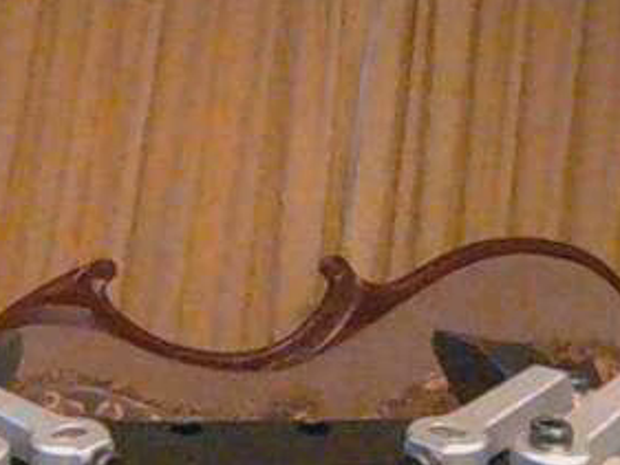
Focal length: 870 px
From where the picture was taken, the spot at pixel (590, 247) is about 2.83 metres away.
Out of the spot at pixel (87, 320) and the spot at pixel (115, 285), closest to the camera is the spot at pixel (87, 320).
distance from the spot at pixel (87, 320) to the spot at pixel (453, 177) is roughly 1.28 metres
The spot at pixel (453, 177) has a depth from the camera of 2.77 metres.
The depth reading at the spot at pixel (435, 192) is 2.75 metres.
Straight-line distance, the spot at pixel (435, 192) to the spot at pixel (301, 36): 0.64 metres.
